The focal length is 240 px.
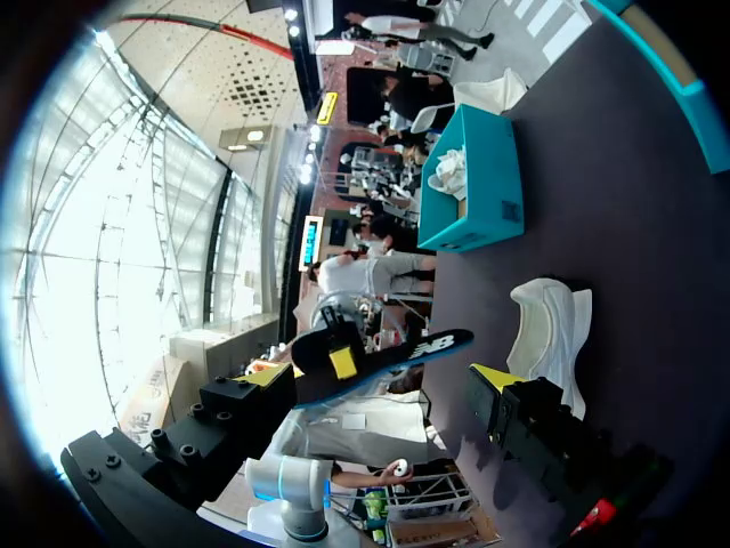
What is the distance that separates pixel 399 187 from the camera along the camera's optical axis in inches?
175.74

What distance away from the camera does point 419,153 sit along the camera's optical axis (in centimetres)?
417.5

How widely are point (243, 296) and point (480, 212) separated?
717.3cm

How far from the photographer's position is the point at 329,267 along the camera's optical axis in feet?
7.283

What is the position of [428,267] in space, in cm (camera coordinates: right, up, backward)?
(49.4, 14.1, -252.1)

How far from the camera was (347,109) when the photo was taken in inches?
198.80

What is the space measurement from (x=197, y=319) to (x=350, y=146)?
618.8 centimetres

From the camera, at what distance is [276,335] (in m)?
7.119

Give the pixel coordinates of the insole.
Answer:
(394, 354)

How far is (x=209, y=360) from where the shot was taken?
4.184 m

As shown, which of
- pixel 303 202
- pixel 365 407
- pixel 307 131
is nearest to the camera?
pixel 365 407

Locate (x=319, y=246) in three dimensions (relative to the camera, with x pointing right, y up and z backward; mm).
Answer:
(-1898, 1073, -7174)

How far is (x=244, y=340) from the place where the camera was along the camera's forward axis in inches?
220.46

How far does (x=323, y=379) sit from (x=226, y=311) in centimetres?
688.0

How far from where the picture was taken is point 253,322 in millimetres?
6272

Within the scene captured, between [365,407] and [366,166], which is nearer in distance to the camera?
[365,407]

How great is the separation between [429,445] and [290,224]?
24.557 ft

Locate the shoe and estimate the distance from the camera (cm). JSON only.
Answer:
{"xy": [553, 325], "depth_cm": 23.9}

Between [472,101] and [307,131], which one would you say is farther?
[307,131]
